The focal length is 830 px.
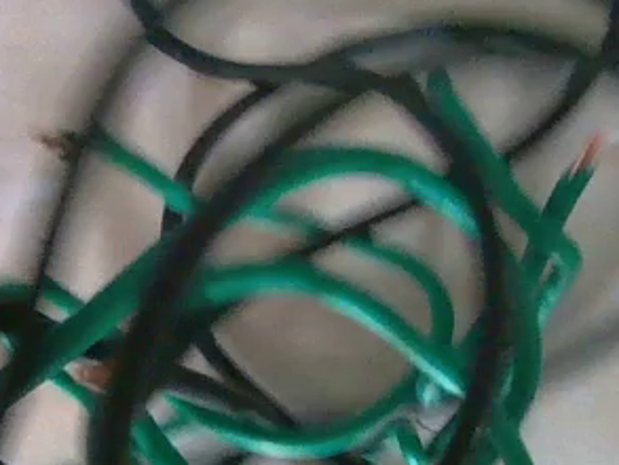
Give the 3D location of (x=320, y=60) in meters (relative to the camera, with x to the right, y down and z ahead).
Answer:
(0.001, -0.025, 0.126)

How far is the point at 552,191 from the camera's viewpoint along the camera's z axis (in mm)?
120

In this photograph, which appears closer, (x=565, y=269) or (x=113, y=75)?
(x=565, y=269)

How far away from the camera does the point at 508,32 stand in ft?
0.400

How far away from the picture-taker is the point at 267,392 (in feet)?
0.427

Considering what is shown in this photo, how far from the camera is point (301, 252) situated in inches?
5.04

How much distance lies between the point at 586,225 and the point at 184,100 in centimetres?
6.4

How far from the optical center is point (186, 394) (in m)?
0.129

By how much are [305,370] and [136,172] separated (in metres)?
0.042

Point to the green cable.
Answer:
[303, 282]

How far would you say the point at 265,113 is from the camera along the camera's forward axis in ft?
0.429

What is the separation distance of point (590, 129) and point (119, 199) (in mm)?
73

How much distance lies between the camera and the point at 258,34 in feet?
0.430

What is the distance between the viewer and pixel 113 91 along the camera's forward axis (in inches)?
5.40

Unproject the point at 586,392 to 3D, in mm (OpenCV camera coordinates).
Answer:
(39, 23, 119)

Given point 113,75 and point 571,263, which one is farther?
point 113,75
